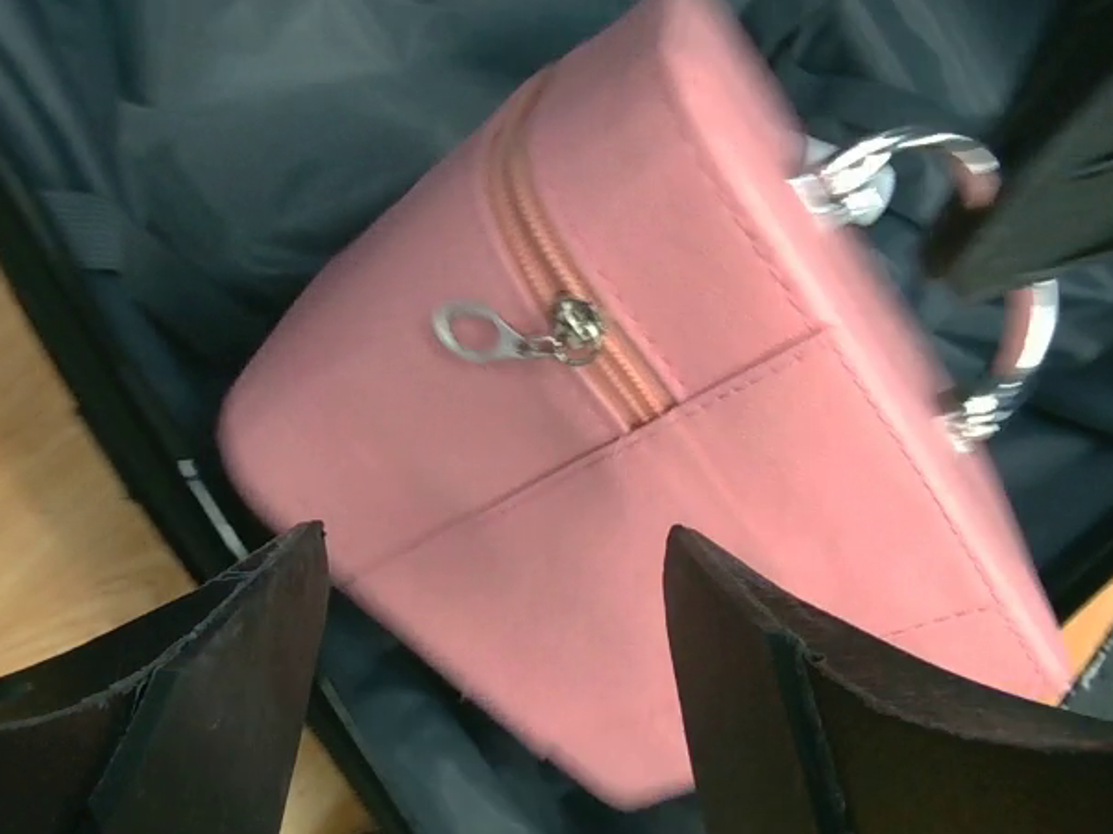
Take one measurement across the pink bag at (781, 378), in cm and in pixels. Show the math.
Real size ≈ 19.6 cm
Edge pixels: (494, 712), (977, 150)
Size in pixels = √((977 - 494)² + (712 - 150)²) = 741 px
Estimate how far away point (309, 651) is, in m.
0.133
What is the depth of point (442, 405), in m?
0.181
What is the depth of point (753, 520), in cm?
17.7
